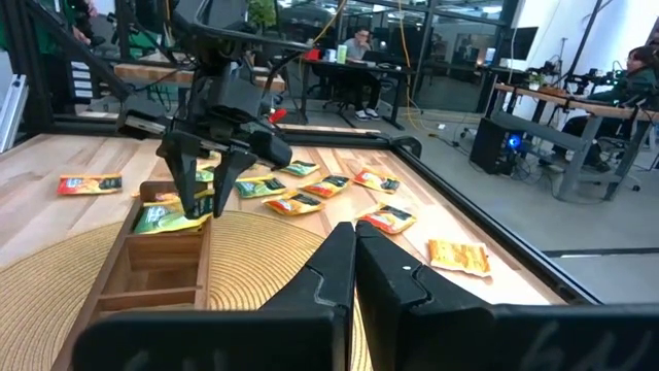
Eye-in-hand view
Q1. Taking depth into account, what's the distance between pixel (528, 114) and pixel (91, 172)? Reply in plain English.
A1. It's about 3.813 m.

Q2. What's the straight distance from pixel (261, 147) over to pixel (555, 186)? Reply in plain English.
A2. Close to 3.518 m.

Q3. i need the depth for pixel (261, 147)
Reply in plain English.
A3. Looks like 0.396 m.

Q4. Does pixel (528, 114) fall at a range of less than 7.3 m from the camera? Return a boolean.
A4. True

